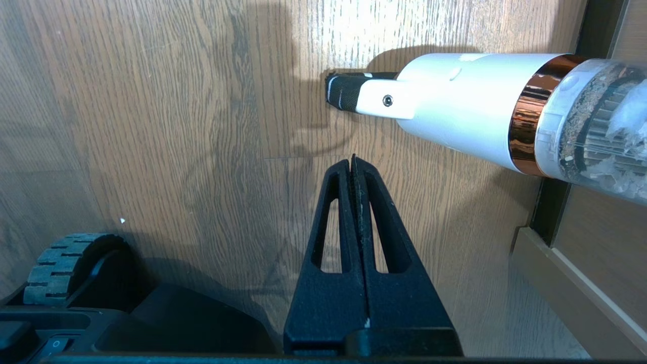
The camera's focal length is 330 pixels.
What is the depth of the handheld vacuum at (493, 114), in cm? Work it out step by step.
True size ≈ 7.0 cm
Opposite edges: (482, 159), (509, 54)
Size in pixels = √((509 - 482)² + (159 - 54)²) = 108 px
Distance = focal length · true size / size in pixels = 330 · 7.0 / 108 = 21.4 cm
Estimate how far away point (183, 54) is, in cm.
37.9
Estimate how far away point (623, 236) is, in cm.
31.5
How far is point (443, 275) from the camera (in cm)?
50.7
